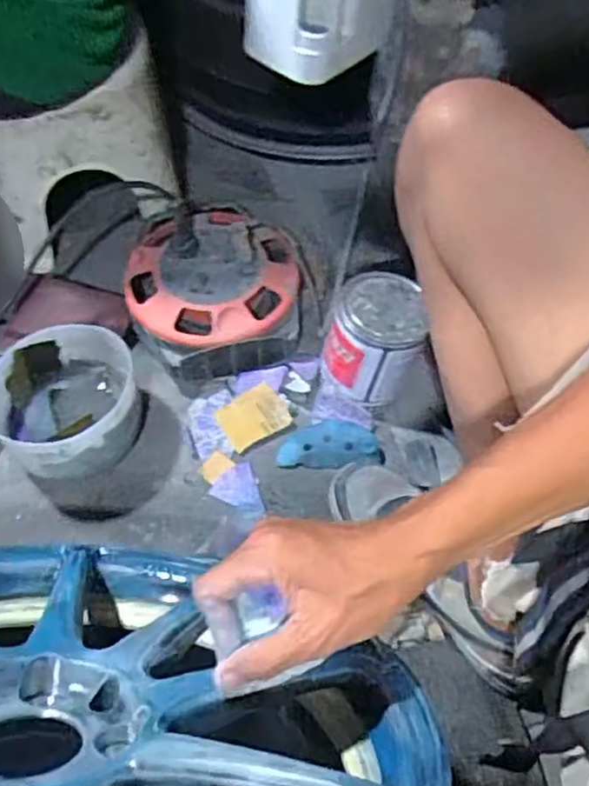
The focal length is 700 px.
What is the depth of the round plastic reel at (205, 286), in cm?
82.7
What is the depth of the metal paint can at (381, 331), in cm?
79.5
